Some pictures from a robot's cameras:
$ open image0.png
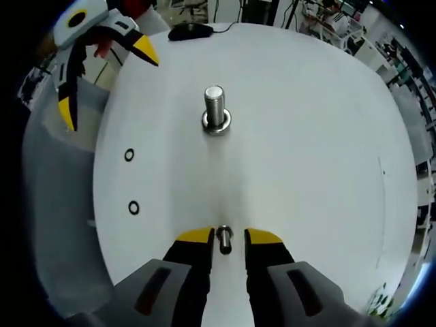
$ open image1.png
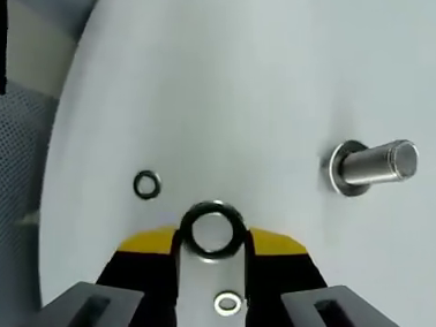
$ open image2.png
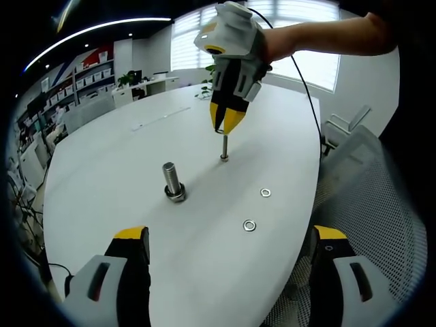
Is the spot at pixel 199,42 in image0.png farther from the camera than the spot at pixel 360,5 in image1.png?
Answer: yes
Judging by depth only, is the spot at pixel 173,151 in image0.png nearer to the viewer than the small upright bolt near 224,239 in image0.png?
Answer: no
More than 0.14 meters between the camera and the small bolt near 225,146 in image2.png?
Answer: yes
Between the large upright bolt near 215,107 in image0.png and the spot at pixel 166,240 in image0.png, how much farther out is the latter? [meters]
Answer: 0.021
